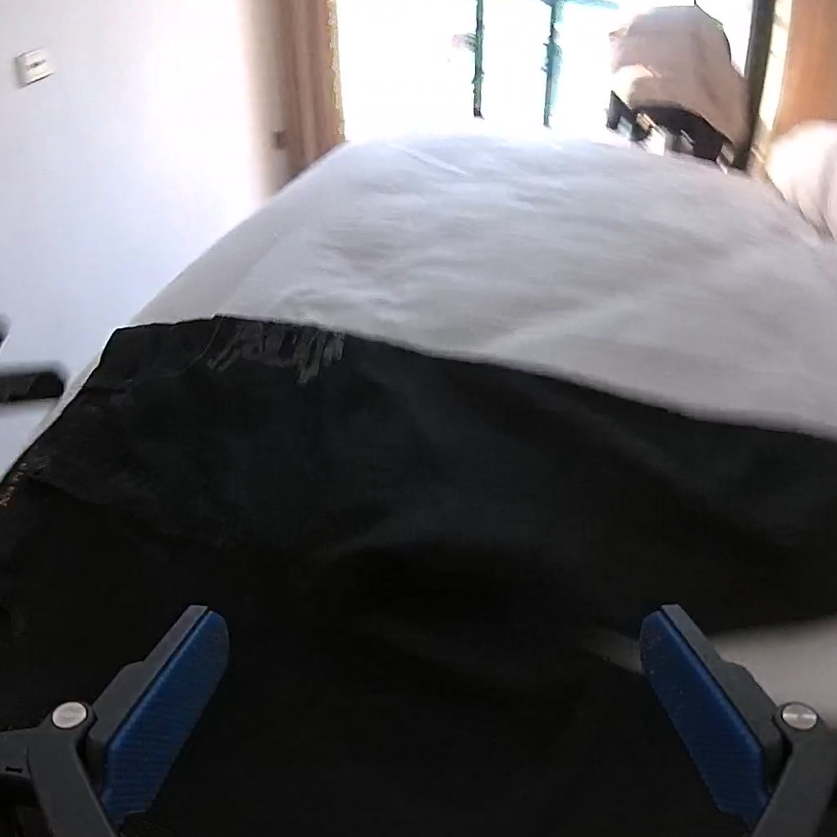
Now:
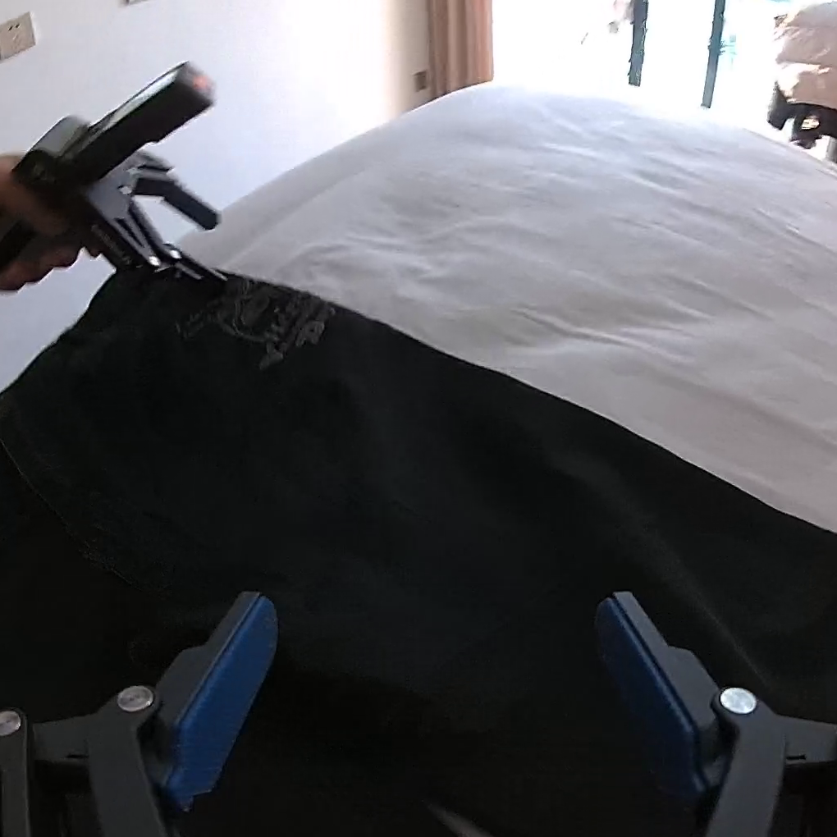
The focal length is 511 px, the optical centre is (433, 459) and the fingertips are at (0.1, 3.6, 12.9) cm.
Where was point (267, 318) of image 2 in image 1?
[288, 346]
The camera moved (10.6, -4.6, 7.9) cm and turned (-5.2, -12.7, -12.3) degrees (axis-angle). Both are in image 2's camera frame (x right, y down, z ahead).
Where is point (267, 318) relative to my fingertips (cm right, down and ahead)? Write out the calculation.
Match in image 1: (288, 346)
Lens distortion: small
Without the rotation = (288, 346) rotated by (5.2, 12.7, 12.3) degrees = (434, 284)
Shift in x = 434 - 267 = 167 px
Pixels from centre = 434 - 433 = 1 px
Depth = (focal length * move right - pixels from centre * move ahead) / shift = (511 * 10.6 - 1 * 7.9) / 167 = (5416.6 - 7.9) / 167 = 5408.7 / 167 = 32.4 cm
Right of the camera ≈ -11.3 cm
Down from the camera ≈ -9.5 cm
From the fingertips = (right, down, depth) - fingertips = (-11.3, -9.5, 32.4) - (0.1, 3.6, 12.9) = (-11.4, -13.1, 19.5) cm
If I closed now, would that point be between the fingertips? no
